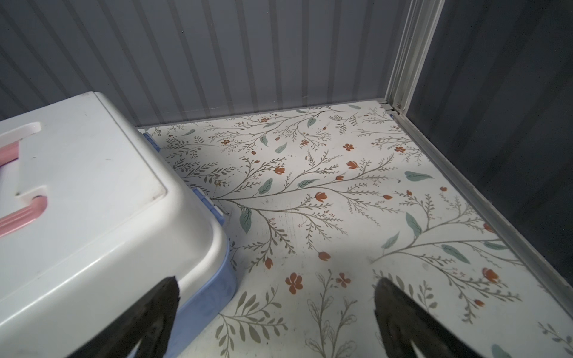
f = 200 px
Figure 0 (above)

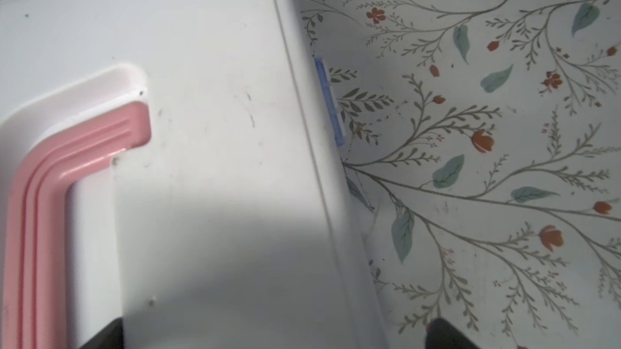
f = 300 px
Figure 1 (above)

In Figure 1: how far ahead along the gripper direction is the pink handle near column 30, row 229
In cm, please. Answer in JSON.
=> {"estimate_cm": 2.0}
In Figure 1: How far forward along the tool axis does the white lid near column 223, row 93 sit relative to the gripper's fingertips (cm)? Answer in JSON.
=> {"estimate_cm": 4.0}
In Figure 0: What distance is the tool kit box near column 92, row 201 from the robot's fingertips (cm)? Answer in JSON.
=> {"estimate_cm": 11.7}
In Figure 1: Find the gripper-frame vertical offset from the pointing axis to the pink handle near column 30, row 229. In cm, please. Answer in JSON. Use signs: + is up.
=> {"up_cm": 2.4}
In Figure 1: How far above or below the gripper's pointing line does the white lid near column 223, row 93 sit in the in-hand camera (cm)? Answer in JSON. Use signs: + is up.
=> {"up_cm": 6.3}
